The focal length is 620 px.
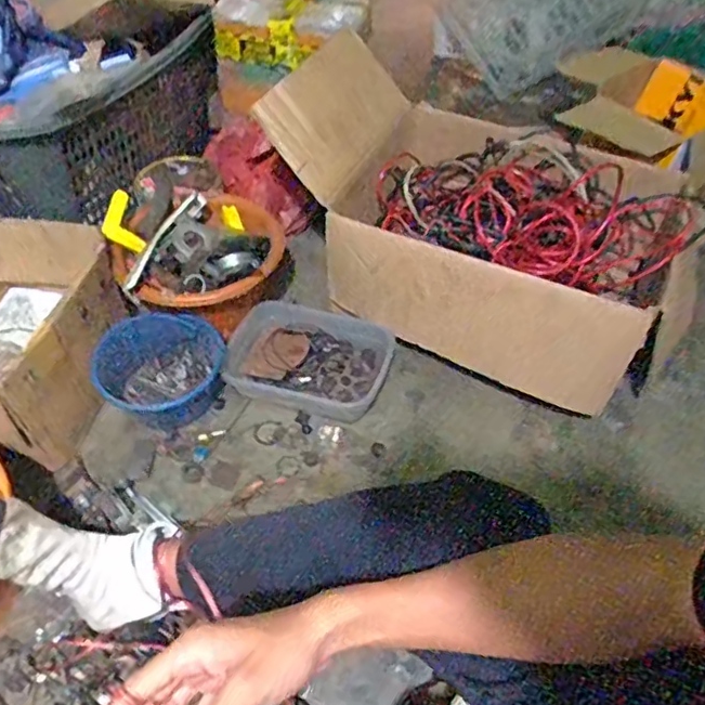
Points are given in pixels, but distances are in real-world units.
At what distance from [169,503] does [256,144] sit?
2.398 feet

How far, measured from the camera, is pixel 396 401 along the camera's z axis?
97.8 cm

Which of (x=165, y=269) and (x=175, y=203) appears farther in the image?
(x=175, y=203)

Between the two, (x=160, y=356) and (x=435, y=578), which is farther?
(x=160, y=356)

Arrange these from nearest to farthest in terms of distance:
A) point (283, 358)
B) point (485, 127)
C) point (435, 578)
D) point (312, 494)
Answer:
1. point (435, 578)
2. point (312, 494)
3. point (283, 358)
4. point (485, 127)

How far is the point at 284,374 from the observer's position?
974 mm

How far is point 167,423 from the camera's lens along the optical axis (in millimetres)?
926

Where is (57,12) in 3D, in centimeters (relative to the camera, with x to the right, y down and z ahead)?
(-50.2, -57.9, 106.1)

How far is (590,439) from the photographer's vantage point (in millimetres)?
944

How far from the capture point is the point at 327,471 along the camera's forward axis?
89.8 centimetres

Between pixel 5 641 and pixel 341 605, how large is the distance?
0.54m

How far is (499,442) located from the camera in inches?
37.42

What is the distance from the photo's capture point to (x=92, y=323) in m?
0.88

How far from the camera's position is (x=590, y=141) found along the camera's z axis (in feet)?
3.32

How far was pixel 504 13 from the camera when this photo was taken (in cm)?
157.1

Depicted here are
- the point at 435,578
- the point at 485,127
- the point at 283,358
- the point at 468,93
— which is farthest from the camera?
the point at 468,93

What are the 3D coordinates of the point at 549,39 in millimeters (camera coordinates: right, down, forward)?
(468, -743, 1498)

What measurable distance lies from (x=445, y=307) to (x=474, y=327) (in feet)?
0.18

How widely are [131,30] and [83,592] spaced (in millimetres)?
876

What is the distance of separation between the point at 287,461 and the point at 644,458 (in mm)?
534

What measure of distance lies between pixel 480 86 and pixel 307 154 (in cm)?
106.4

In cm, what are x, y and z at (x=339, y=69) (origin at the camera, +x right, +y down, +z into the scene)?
(-2.2, -47.2, 104.6)

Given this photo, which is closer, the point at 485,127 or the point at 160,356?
the point at 160,356
